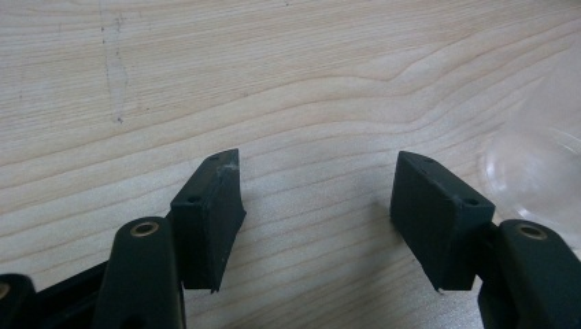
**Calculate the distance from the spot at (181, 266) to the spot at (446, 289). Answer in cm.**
about 6.4cm

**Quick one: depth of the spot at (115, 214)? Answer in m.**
about 0.111m

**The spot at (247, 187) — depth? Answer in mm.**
about 116mm

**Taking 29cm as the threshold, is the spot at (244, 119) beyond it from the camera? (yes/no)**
no

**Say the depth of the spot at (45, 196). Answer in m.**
about 0.114m

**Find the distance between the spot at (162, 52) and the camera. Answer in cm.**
about 15.0cm

